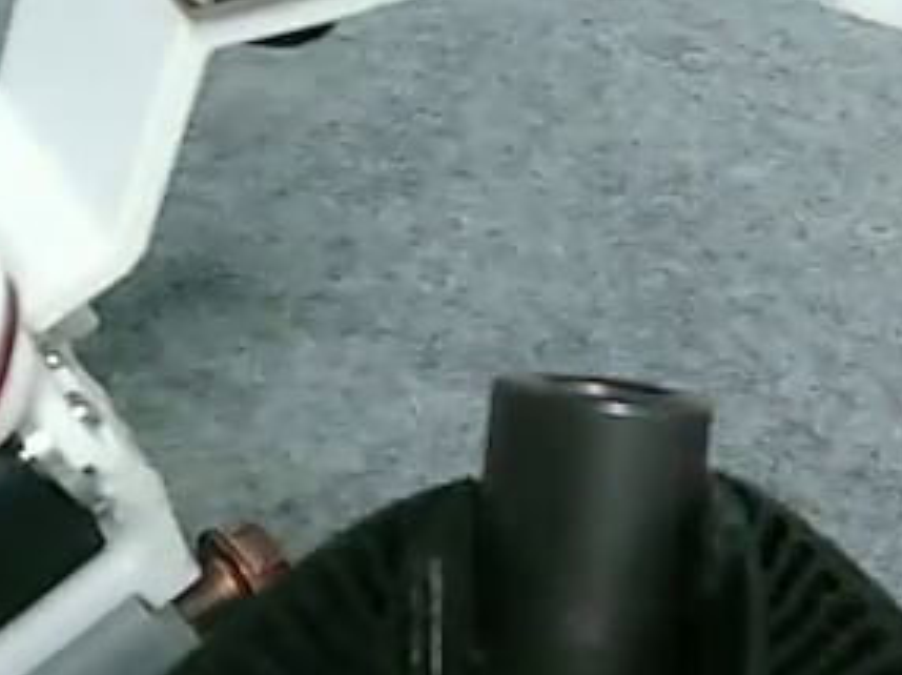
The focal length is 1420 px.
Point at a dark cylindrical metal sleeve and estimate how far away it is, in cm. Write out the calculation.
Position in the image: (594, 490)
Edge pixels: (474, 599), (680, 627)
Size in pixels = √((680 − 474)² + (627 − 599)²) = 208 px
Physical size ≈ 1.7 cm
Depth = focal length × physical size ÷ size in pixels = 1420 × 1.7 ÷ 208 = 11.6 cm
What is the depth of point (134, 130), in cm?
15.5
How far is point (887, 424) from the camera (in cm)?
30.9
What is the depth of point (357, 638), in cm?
10.2
